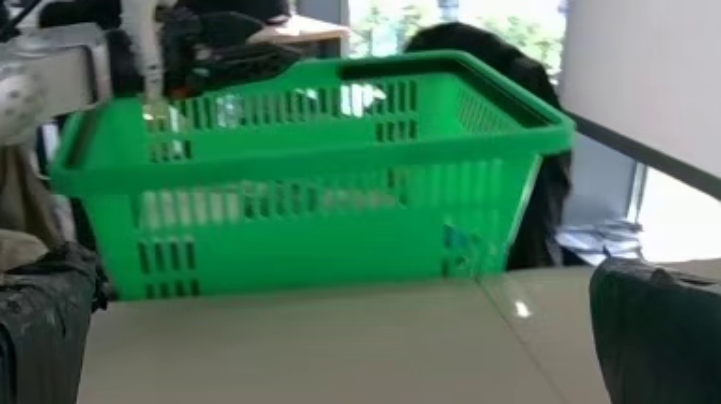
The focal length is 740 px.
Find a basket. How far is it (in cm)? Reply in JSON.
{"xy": [411, 201], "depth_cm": 58.5}
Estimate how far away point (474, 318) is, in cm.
55.3
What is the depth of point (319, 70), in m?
0.80
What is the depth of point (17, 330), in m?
0.07
